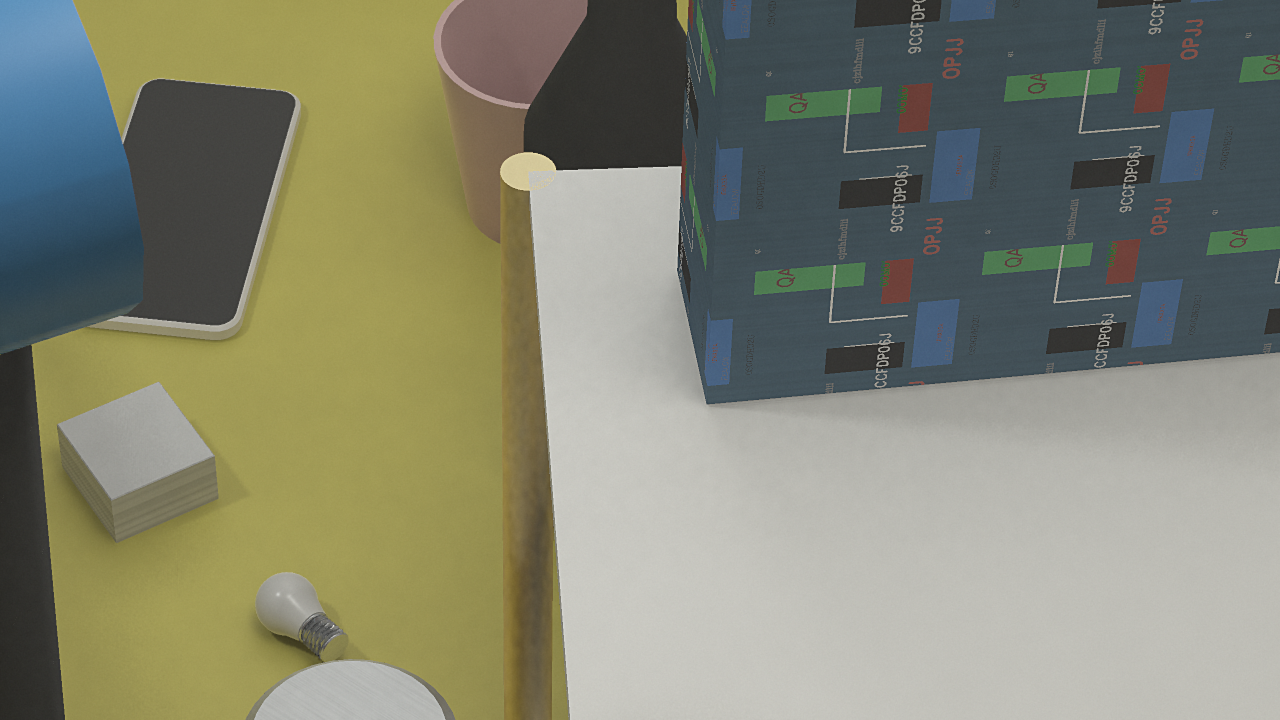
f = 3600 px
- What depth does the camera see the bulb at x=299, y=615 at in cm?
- Its depth is about 136 centimetres.
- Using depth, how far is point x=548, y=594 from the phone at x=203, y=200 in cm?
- About 35 centimetres.
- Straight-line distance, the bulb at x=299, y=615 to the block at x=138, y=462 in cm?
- I'd say 10 centimetres.
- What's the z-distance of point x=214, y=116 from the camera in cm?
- About 157 centimetres from the camera.
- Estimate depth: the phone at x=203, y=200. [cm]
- It's about 153 centimetres away.
